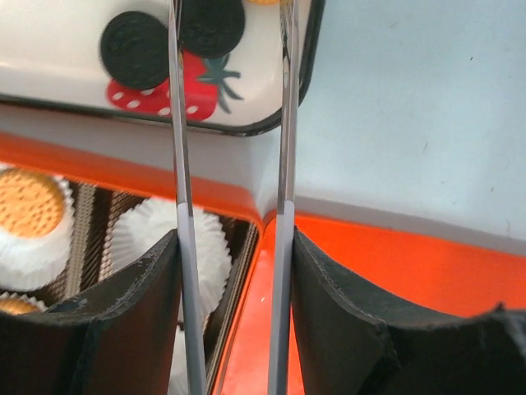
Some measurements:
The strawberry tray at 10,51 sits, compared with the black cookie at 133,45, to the left in the photo.
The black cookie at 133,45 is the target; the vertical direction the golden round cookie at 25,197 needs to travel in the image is up.
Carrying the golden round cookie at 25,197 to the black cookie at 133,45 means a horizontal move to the right in the frame.
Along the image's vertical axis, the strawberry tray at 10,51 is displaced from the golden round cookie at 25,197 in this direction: up.
